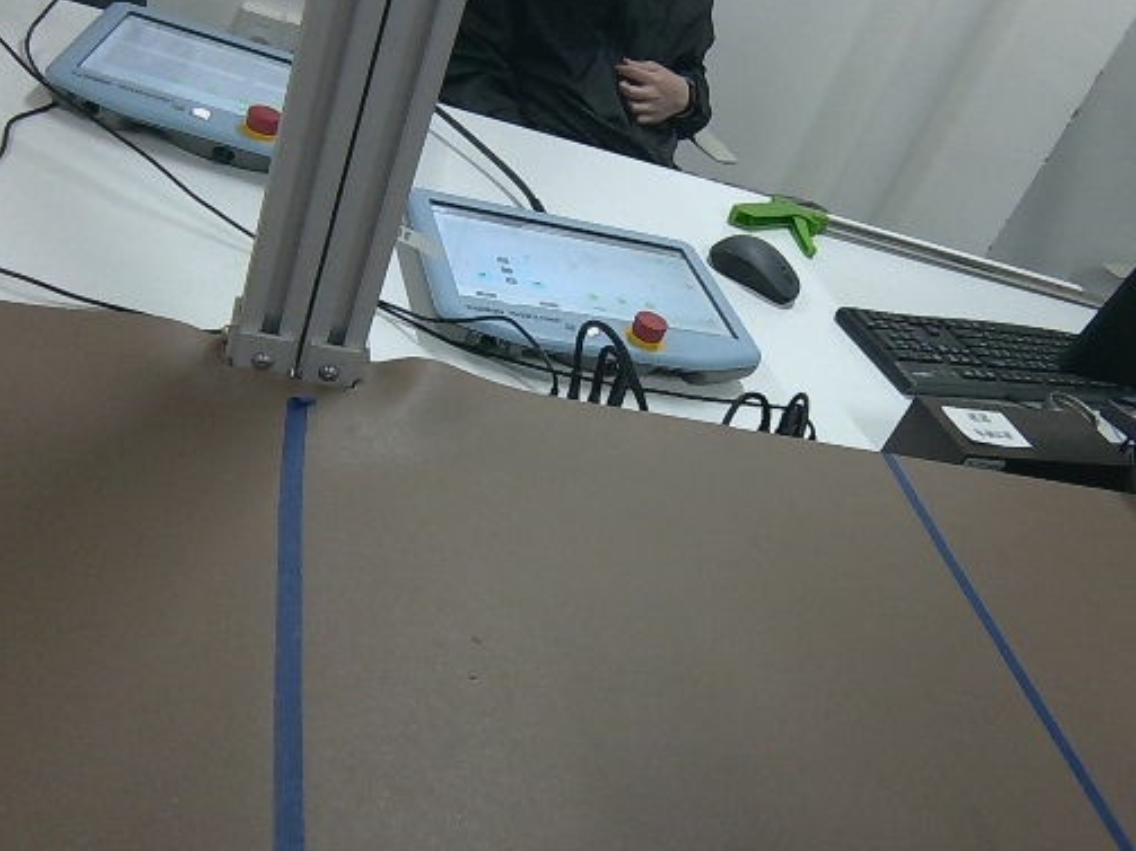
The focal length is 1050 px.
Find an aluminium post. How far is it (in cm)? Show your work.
Location: (362, 125)
Edge pixels: (286, 103), (423, 141)
Size in pixels = √((423 - 286)² + (141 - 103)²) = 142 px
Physical size ≈ 6.1 cm
Depth = focal length × physical size / size in pixels = 1050 × 6.1 / 142 = 45.1 cm
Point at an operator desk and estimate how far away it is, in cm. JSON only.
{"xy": [80, 215], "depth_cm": 77.3}
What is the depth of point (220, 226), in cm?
83.2
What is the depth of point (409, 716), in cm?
41.6
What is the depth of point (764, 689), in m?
0.51
